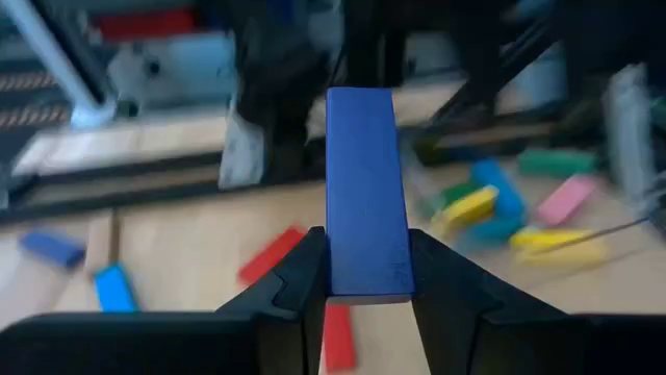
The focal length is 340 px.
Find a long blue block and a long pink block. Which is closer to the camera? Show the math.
Long blue block: at (366, 217), depth: about 10.0 cm
Long pink block: at (572, 193), depth: about 35.3 cm
Comparison: 10.0 < 35.3
Closer to the camera: long blue block
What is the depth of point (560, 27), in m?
0.327
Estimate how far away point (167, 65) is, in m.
2.532
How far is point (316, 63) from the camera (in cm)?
32.9
